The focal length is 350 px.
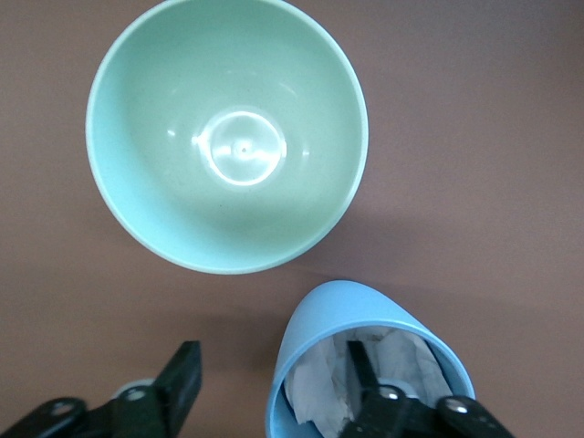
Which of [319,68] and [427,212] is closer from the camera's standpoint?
[319,68]

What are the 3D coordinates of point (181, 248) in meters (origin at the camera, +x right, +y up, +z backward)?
(-0.059, -0.013, -0.183)

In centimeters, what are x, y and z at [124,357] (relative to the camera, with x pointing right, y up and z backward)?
(-11.4, -9.0, -23.4)

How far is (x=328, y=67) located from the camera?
174 millimetres

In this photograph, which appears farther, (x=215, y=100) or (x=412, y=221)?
(x=412, y=221)

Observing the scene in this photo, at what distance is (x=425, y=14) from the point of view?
21.3cm

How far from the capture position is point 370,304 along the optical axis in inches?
6.02

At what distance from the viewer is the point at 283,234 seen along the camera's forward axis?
19.4cm

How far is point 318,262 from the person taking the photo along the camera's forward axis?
229 millimetres

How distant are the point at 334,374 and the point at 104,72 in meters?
0.179

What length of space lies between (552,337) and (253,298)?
0.200m

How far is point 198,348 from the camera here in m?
0.157

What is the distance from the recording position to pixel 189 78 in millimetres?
193

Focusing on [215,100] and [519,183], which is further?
[519,183]

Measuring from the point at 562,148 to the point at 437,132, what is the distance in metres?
0.080

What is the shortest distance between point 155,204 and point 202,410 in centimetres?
14.4

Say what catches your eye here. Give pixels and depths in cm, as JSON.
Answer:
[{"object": "empty mint-green ceramic bowl", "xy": [229, 137], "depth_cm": 20.9}]

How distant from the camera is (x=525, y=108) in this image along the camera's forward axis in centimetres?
21.9
